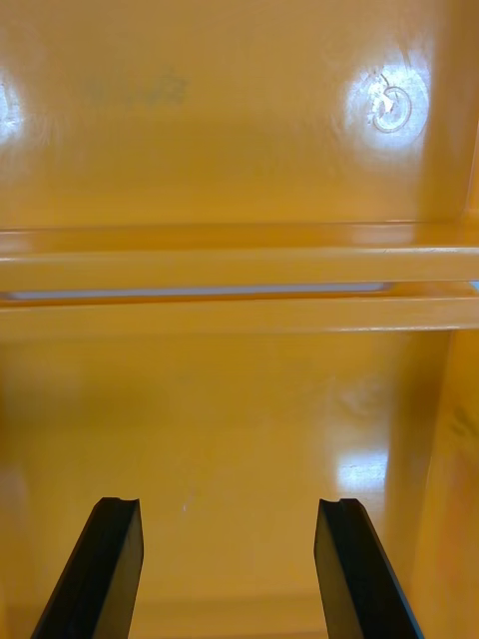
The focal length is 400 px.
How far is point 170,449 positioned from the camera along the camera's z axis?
0.250m

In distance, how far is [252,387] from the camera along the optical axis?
0.789 ft

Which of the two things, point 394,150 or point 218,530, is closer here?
point 394,150

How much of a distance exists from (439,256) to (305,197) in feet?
0.248

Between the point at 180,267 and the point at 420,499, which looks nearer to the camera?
the point at 180,267

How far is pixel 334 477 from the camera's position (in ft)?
0.861

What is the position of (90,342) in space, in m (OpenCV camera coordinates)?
(-0.081, 0.014, 0.227)

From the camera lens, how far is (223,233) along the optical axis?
0.206 meters

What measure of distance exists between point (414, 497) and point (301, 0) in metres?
0.302

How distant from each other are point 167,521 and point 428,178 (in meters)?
0.267

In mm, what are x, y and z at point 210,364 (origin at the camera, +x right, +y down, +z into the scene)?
(-12, 27, 235)

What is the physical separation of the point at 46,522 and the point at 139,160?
239 mm

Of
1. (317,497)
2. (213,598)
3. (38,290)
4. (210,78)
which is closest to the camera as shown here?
(38,290)

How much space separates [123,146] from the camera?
197 millimetres

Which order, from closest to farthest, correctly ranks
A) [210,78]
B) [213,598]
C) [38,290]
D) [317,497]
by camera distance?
1. [38,290]
2. [210,78]
3. [317,497]
4. [213,598]

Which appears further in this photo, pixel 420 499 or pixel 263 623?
pixel 263 623

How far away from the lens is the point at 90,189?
0.203 metres

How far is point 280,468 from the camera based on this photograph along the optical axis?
25.8cm

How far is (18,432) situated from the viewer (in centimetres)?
24.1

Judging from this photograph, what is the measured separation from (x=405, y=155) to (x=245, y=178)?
0.279ft

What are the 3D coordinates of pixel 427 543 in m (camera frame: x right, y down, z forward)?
(0.138, 0.158, 0.273)

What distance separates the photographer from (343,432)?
25.3cm

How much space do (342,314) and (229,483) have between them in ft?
0.507
